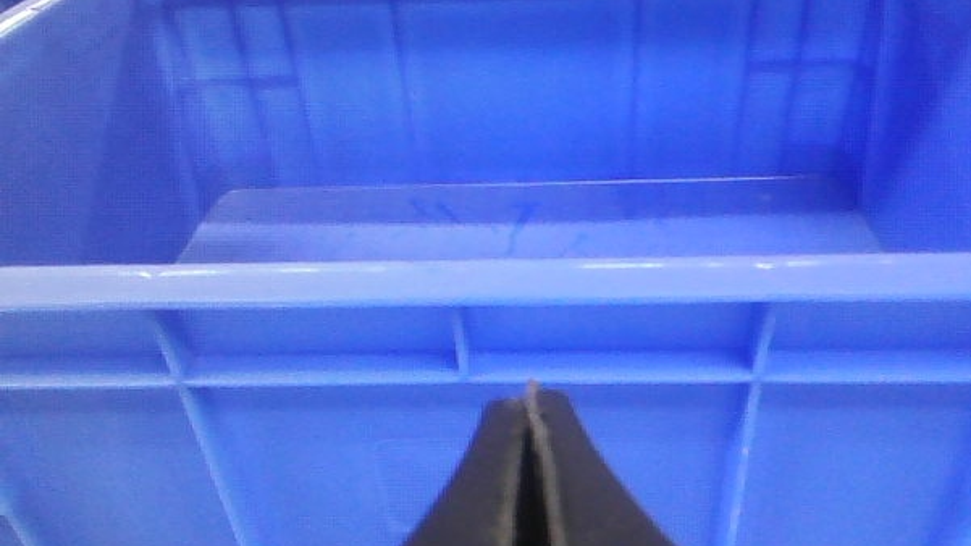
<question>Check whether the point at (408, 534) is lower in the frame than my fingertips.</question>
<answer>Yes.</answer>
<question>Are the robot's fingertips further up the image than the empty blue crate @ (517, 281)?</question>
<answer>No.</answer>
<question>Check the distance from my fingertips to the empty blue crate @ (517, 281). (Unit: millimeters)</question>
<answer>61 mm, roughly.</answer>
